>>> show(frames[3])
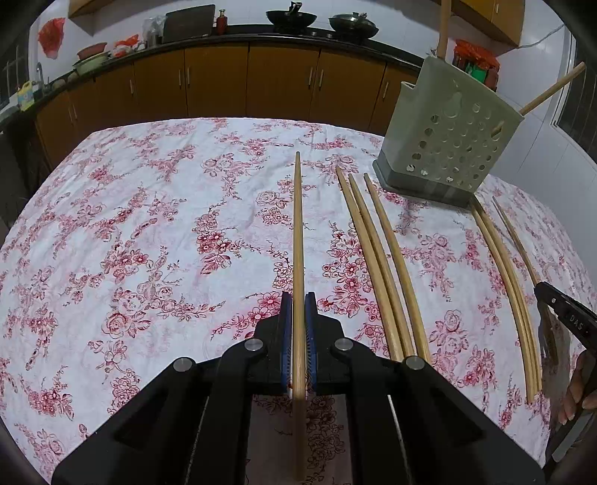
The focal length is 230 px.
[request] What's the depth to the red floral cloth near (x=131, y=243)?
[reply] 14.0 centimeters
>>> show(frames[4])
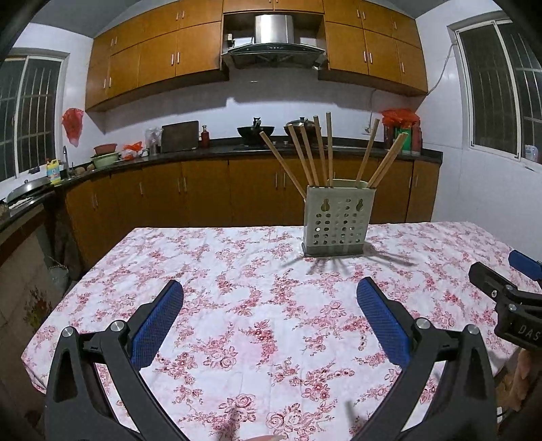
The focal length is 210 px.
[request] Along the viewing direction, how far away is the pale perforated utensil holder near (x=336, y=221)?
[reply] 38.6 centimeters
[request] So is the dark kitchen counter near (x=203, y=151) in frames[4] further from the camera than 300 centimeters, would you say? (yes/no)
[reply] no
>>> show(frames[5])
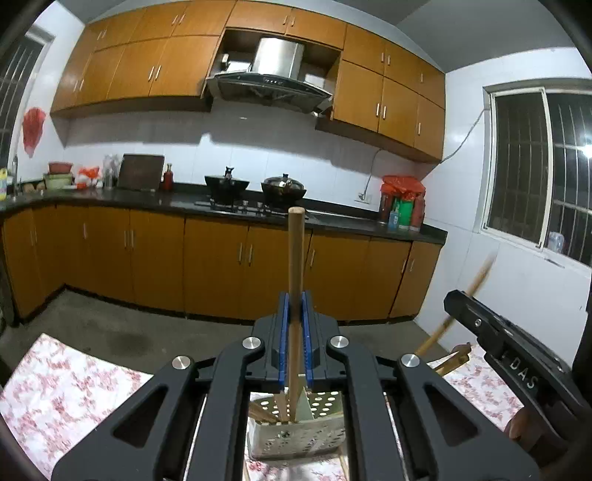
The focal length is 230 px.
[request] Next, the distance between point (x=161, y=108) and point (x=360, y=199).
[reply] 193.0 centimeters
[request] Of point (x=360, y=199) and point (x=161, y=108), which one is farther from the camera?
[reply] point (x=360, y=199)
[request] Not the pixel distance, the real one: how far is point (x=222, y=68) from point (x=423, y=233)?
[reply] 225.2 centimeters
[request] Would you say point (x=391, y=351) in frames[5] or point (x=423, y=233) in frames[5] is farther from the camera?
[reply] point (x=423, y=233) in frames[5]
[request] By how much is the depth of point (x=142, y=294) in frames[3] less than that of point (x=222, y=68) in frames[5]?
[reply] 131.1 centimeters
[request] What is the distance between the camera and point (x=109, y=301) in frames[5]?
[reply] 125.2 centimeters
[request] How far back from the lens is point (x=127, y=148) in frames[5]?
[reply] 146.0 centimeters
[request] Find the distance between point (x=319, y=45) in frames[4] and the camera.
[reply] 146.7 centimeters
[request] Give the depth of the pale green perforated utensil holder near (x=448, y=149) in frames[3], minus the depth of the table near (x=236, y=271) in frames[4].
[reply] -19.3 centimeters
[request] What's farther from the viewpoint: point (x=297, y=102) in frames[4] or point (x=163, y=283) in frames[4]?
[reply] point (x=297, y=102) in frames[4]
